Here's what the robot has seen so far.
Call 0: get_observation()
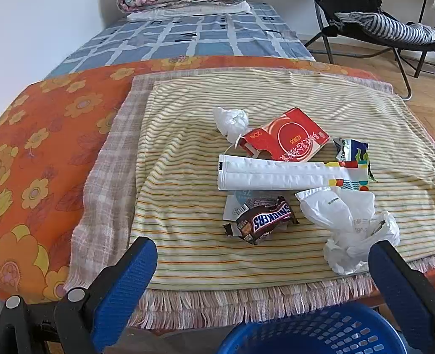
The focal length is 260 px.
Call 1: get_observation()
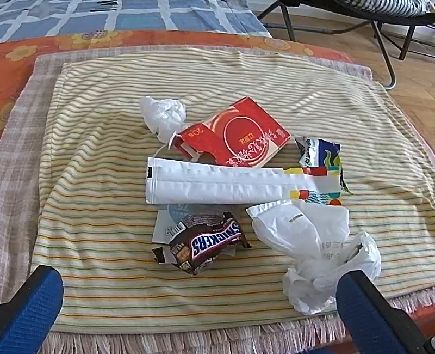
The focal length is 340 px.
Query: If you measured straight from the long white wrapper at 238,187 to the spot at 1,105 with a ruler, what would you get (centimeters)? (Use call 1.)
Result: About 39.8 centimeters.
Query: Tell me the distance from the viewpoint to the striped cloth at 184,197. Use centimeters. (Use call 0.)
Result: About 33.2 centimeters.
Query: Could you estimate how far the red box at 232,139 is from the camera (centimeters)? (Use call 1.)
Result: About 36.4 centimeters.
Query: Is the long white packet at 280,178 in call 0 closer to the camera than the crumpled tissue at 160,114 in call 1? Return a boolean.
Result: True
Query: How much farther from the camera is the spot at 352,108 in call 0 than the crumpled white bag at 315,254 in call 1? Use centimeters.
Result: 20.3 centimeters.
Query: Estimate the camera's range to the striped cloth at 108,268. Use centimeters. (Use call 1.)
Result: About 27.7 centimeters.
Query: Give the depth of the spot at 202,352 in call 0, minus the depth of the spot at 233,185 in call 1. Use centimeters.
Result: 14.6 centimeters.
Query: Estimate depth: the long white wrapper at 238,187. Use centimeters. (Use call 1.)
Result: About 30.9 centimeters.
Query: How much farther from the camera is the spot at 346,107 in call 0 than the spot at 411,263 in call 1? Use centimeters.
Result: 15.3 centimeters.
